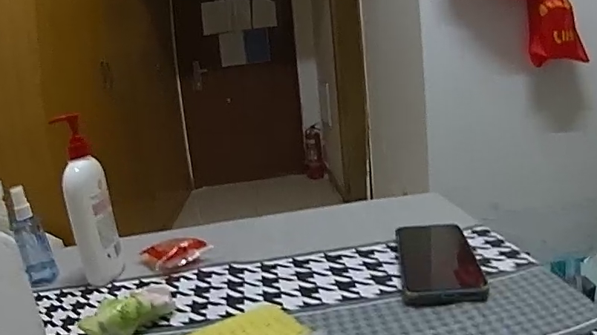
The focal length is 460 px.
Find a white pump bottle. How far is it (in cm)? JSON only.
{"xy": [90, 213], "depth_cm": 44.8}
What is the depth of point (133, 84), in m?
2.349
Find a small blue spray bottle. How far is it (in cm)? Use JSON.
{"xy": [30, 243], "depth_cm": 47.1}
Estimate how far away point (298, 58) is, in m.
3.749
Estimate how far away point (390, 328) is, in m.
0.363
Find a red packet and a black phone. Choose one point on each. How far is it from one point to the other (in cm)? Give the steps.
Red packet: at (175, 252), depth ~ 49.2 cm
Black phone: at (439, 261), depth ~ 44.3 cm
Offset in the image plane ~ 28.5 cm
Depth offset = 49.2 - 44.3 = 4.9 cm
Straight-line distance = sqrt(offset in the image plane**2 + depth offset**2) = sqrt(28.5**2 + 4.9**2) = 28.9 cm
